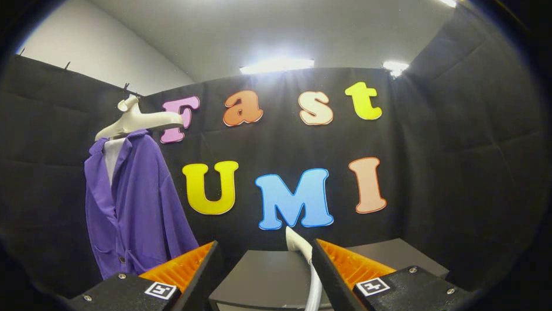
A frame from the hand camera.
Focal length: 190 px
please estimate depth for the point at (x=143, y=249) 31 cm
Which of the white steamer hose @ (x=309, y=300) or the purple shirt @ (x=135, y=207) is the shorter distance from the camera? the white steamer hose
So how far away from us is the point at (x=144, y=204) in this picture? 35 cm
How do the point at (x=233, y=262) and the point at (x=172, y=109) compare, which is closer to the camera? the point at (x=233, y=262)
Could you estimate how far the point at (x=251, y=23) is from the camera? 199 cm
